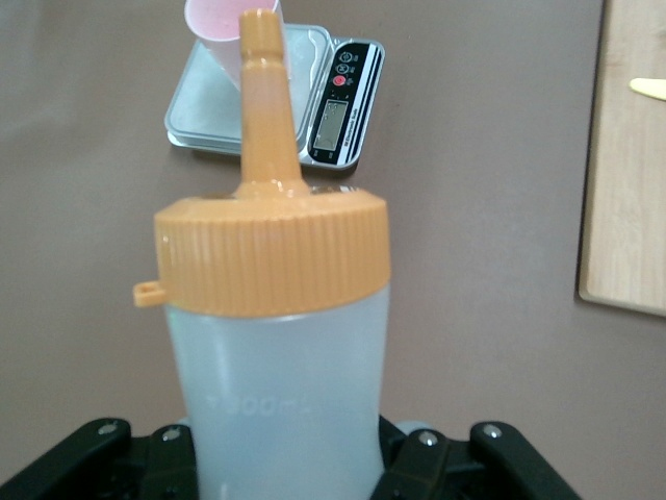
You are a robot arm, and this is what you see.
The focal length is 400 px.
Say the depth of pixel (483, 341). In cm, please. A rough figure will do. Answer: 33 cm
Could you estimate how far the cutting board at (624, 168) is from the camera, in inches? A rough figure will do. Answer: 13 in
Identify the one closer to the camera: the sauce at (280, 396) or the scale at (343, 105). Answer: The sauce
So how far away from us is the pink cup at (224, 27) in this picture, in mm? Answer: 308 mm
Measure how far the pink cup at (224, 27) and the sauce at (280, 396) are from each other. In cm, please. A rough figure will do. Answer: 31 cm
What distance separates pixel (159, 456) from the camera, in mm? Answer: 101 mm
